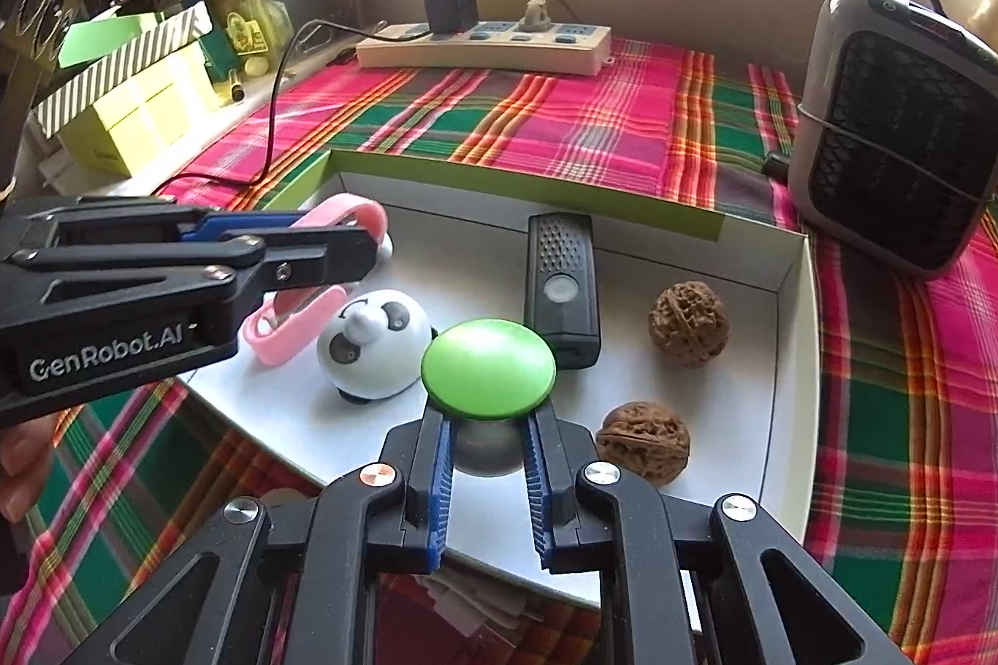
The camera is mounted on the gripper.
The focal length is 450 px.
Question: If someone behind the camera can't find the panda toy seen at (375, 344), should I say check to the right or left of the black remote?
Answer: Left.

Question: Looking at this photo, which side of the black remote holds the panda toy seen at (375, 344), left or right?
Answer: Left.

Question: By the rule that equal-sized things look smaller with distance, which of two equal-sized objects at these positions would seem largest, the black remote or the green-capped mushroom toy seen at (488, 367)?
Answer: The green-capped mushroom toy.

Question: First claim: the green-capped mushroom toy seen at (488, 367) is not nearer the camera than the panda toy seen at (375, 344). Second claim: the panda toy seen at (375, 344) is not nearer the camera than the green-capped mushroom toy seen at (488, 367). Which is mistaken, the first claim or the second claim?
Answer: The first claim.

